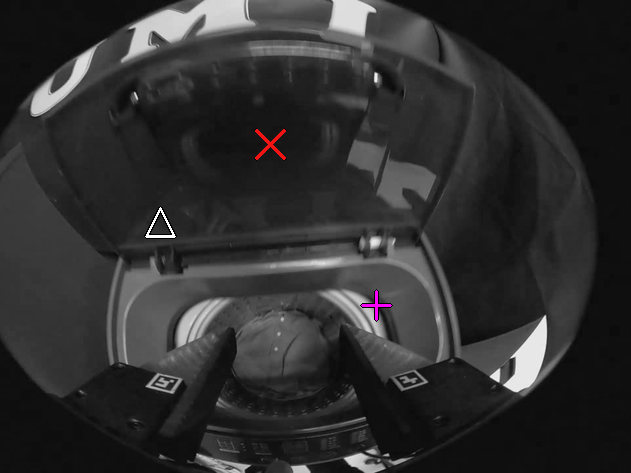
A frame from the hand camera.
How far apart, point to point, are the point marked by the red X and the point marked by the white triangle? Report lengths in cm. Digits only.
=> 15.9
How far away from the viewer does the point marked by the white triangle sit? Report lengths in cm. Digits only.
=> 20.0
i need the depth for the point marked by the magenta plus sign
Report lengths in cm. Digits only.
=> 29.3
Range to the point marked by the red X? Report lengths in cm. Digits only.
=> 16.6
